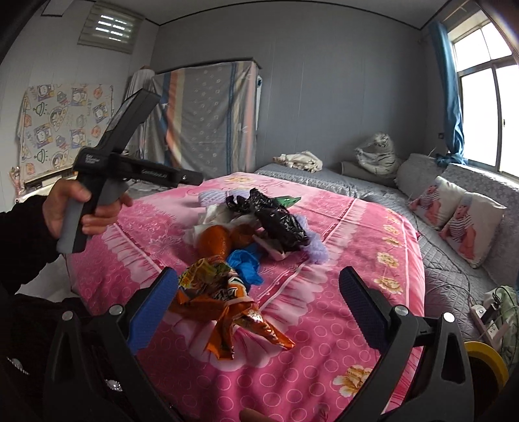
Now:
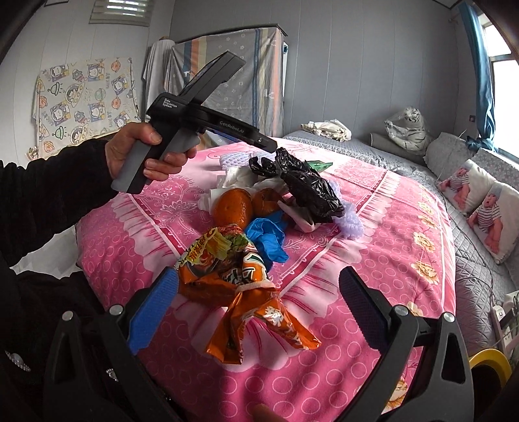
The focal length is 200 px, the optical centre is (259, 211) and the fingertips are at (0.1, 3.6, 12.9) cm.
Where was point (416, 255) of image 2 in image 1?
[379, 272]
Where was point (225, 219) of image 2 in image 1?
[209, 251]
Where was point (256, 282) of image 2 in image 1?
[239, 298]
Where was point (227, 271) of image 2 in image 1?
[215, 292]
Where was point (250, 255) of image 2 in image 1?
[233, 278]
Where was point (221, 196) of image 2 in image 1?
[203, 232]
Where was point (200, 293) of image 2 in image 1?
[194, 311]
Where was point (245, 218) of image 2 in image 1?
[226, 250]
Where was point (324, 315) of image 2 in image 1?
[297, 324]
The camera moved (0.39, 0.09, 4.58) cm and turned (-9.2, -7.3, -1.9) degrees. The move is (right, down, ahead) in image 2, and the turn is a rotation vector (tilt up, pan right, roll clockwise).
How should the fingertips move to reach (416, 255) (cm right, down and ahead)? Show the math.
Same point in image 1: (379, 272)
Lens distortion: too large to triangulate
Estimated depth ≈ 21.9 cm
Right of the camera ≈ 22.8 cm
Down from the camera ≈ 6.5 cm
Offset = (right, down, depth) − fingertips = (22.8, 6.5, 21.9) − (0.1, 3.6, 12.9) = (22.7, 2.9, 9.0) cm
Is that point where the fingertips would close? no
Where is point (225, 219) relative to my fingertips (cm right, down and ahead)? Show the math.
Same point in image 1: (209, 251)
Lens distortion: too large to triangulate
Estimated depth ≈ 23.8 cm
Right of the camera = (x − centre x) × depth ÷ focal length = (225 − 259) × 23.8 ÷ 200 = -4.0 cm
Down from the camera = (y − centre y) × depth ÷ focal length = (219 − 211) × 23.8 ÷ 200 = 1.0 cm
Offset = (right, down, depth) − fingertips = (-4.0, 1.0, 23.8) − (0.1, 3.6, 12.9) = (-4.1, -2.6, 10.9) cm
Is that point where the fingertips would close? no
